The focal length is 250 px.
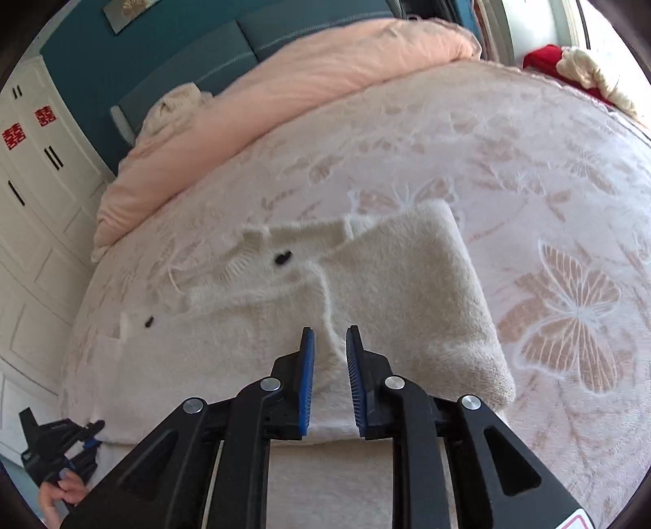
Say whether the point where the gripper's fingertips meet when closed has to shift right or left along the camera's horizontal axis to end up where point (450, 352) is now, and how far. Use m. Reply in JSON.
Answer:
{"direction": "right", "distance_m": 0.069}

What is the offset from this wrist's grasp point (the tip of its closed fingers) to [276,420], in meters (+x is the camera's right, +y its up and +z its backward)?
(-0.016, -0.007, 0.063)

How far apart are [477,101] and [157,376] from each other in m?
0.74

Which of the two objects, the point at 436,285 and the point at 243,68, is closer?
the point at 436,285

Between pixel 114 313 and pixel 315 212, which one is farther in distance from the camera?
pixel 114 313

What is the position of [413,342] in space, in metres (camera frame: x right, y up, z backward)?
(0.053, -0.042, -0.146)

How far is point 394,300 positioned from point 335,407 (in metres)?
0.08

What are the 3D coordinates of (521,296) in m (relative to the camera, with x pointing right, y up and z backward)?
(0.151, -0.017, -0.154)

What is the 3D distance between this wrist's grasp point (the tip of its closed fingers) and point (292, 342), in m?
0.07

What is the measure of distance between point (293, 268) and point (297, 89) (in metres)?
0.62

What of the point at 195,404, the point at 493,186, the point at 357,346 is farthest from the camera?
the point at 493,186

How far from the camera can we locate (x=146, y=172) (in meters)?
0.57

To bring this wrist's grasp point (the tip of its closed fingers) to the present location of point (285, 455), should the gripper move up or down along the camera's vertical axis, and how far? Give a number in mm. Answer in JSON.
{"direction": "down", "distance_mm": 96}

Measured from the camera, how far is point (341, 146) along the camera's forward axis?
39.7 cm

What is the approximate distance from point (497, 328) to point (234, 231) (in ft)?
1.13

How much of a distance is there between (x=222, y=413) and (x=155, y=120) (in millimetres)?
1383

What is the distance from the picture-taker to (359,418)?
0.07 metres

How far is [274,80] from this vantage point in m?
0.57

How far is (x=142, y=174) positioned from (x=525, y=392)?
2.993 ft

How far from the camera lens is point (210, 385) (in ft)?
0.68

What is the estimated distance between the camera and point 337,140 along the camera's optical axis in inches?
16.47

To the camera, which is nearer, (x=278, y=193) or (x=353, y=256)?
(x=353, y=256)

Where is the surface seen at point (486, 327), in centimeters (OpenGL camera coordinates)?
(9.2, -3.1, -12.3)

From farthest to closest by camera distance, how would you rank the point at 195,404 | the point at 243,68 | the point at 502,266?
the point at 243,68 → the point at 502,266 → the point at 195,404

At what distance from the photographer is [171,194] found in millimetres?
617

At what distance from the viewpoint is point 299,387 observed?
8.0 cm

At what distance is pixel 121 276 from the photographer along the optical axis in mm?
469
